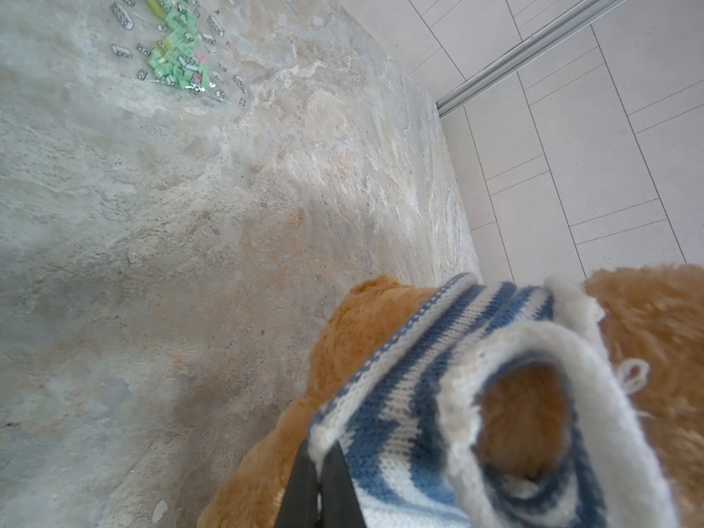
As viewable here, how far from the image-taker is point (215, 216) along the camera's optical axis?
9.13 inches

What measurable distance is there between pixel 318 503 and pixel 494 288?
0.09 metres

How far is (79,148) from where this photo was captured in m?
0.17

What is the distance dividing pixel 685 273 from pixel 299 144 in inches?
12.10

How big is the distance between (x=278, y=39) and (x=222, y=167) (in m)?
0.21

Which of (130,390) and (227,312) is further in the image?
(227,312)

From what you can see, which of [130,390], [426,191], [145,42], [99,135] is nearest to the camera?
[130,390]

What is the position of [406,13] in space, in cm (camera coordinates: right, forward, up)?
(9.7, 61.3, 43.6)

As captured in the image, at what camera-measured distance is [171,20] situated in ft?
0.81

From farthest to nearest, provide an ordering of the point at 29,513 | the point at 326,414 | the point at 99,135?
the point at 99,135 → the point at 29,513 → the point at 326,414

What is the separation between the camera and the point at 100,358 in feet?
0.50

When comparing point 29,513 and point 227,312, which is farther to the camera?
point 227,312

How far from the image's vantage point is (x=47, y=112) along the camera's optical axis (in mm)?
164

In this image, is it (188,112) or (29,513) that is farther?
(188,112)

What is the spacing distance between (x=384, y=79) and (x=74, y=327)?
1.984 feet

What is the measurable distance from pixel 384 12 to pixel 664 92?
0.52 m

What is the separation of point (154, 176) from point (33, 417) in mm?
146

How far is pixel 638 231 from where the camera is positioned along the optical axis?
64.5cm

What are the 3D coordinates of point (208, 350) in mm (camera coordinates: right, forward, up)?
(-98, 200, -55)

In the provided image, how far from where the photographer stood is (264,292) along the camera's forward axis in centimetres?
24.9

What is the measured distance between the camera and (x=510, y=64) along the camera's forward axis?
2.529 feet

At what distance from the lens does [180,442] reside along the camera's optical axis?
17.1cm

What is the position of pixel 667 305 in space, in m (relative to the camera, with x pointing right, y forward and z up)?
(0.103, 0.115, -0.013)
